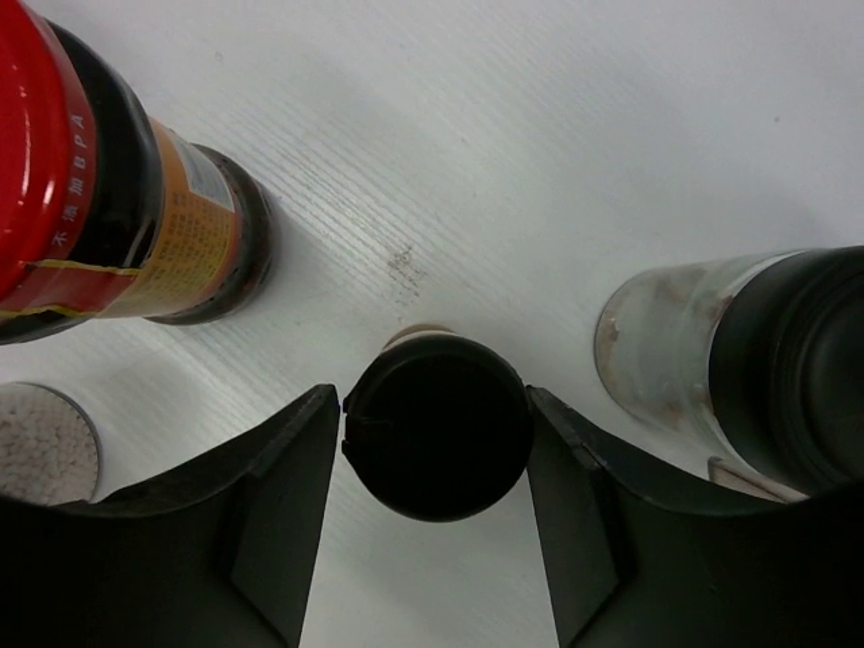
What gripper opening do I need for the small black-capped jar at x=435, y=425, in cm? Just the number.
4.0

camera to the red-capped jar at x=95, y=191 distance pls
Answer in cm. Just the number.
8.8

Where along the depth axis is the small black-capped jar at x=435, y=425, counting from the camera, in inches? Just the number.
4.4

